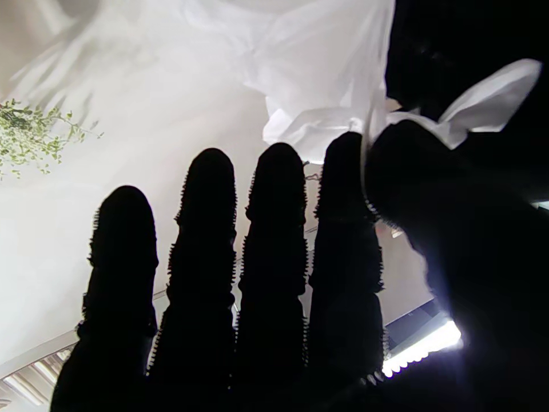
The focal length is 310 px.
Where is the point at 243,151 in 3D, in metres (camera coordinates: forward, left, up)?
(0.678, 0.068, 0.119)

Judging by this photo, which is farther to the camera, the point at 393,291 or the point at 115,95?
the point at 393,291

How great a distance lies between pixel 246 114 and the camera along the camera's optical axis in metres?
0.650

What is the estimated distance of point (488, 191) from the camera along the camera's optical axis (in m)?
0.062

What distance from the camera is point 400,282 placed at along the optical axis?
3.236ft

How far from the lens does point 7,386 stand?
0.698 meters

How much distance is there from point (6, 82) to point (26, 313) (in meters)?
0.470

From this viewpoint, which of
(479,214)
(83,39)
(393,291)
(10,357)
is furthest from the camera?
(393,291)

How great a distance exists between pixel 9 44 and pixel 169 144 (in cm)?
28.5

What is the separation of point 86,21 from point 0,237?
0.423m

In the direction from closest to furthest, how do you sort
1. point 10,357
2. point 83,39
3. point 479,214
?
1. point 479,214
2. point 83,39
3. point 10,357

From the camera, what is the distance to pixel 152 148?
24.12 inches

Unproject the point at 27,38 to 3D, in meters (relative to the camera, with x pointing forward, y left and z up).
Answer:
(0.469, 0.387, 0.263)

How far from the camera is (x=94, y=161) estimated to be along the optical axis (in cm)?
58.1

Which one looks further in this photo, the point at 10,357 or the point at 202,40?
the point at 10,357

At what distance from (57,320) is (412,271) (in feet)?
3.168

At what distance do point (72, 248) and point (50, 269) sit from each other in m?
0.063

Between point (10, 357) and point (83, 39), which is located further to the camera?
point (10, 357)

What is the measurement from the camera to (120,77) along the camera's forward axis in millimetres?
544

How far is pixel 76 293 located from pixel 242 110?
1.768ft

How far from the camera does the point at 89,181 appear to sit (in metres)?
0.591

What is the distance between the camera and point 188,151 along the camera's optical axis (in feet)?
2.102

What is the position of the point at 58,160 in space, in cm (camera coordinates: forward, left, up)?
(55.5, 39.5, 8.3)
